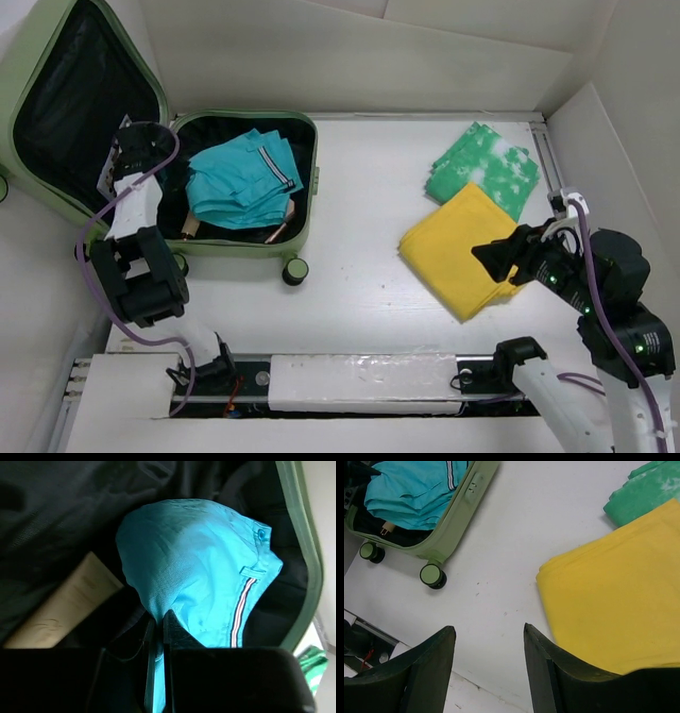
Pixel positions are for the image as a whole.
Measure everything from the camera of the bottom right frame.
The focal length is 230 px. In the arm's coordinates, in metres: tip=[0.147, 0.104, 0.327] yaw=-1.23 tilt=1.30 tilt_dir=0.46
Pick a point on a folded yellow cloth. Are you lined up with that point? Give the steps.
Folded yellow cloth: pixel (611, 581)
Spot straight below the gripper: (562, 671)
Error right in the image ≈ 0.109 m
Error up in the image ≈ 0.139 m
Image right, in the arm's axes = (cos(yaw), sin(yaw)) = (cos(-1.23), sin(-1.23)) = (0.334, -0.942)
Image up, in the arm's axes = (-sin(yaw), cos(yaw)) = (0.942, 0.334)
Move = error right × image right + error up × image up = 0.109 × (0.334, -0.942) + 0.139 × (0.942, 0.334) = (0.167, -0.056) m
Goal = tip + move = (0.147, 0.104) + (0.167, -0.056) = (0.314, 0.048) m
Distance to move = √(0.167² + (-0.056)²) = 0.176 m
Lined up (within 0.02 m)? 0.176 ≥ 0.02, so no
